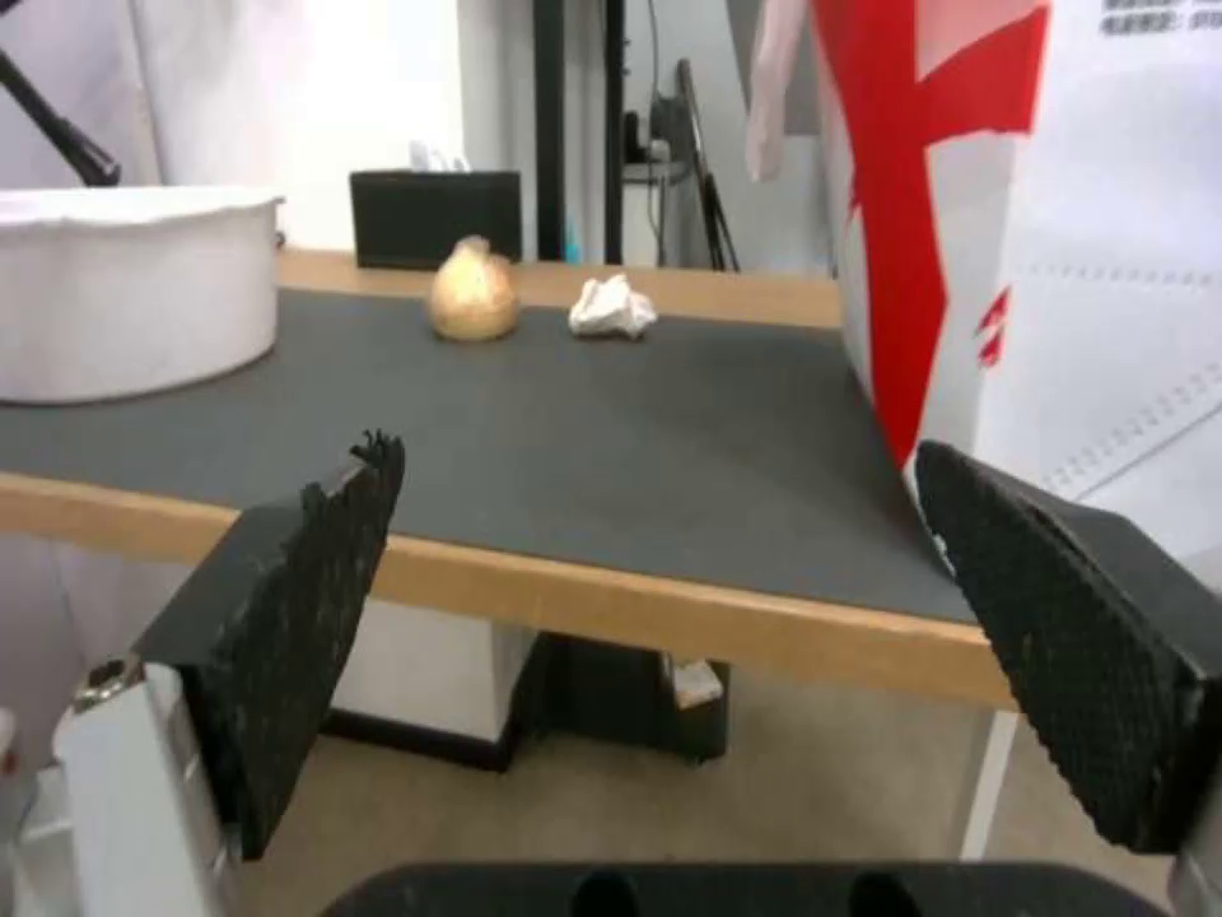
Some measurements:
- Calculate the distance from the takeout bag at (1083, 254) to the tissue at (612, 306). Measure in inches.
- 14.7 in
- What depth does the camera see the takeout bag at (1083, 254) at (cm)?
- 21.2 cm
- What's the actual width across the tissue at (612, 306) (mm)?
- 51 mm
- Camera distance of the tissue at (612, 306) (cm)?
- 54.4 cm
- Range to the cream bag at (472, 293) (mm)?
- 537 mm
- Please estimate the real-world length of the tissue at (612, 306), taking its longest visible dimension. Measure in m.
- 0.073 m
